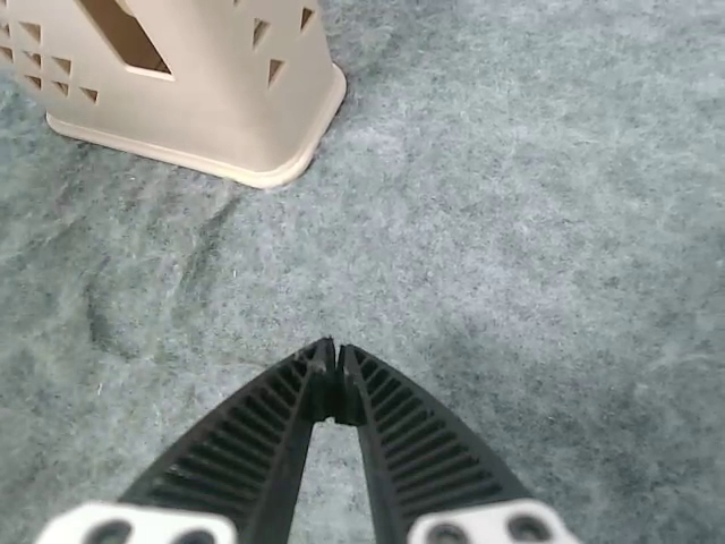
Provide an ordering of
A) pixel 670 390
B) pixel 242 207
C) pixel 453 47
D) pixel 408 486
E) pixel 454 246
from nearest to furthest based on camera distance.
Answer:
pixel 408 486 < pixel 670 390 < pixel 454 246 < pixel 242 207 < pixel 453 47

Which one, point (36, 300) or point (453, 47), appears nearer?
point (36, 300)

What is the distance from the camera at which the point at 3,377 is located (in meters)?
0.194

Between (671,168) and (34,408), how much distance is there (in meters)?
0.251

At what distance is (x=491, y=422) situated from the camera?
0.163 m

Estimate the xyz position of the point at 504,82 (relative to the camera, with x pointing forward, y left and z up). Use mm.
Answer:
(221, -56, 82)

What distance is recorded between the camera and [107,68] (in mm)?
181

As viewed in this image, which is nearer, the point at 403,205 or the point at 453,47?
the point at 403,205

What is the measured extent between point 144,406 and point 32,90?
0.147m

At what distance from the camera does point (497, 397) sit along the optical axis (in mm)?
166

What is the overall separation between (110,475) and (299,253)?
0.100 metres

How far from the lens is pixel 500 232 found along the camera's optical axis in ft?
0.628

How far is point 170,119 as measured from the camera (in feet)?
0.651

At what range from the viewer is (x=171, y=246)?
0.686 feet

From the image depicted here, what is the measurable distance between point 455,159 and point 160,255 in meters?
0.126

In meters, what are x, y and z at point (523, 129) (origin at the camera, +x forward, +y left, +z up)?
(0.209, -0.061, 0.058)

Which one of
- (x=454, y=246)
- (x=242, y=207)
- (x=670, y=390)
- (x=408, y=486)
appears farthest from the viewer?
(x=242, y=207)

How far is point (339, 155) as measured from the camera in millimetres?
217

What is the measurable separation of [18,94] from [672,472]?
33.2cm

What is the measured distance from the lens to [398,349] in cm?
17.8

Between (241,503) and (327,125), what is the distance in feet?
0.566

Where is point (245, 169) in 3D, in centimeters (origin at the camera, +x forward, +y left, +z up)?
(21.4, 5.4, 4.3)
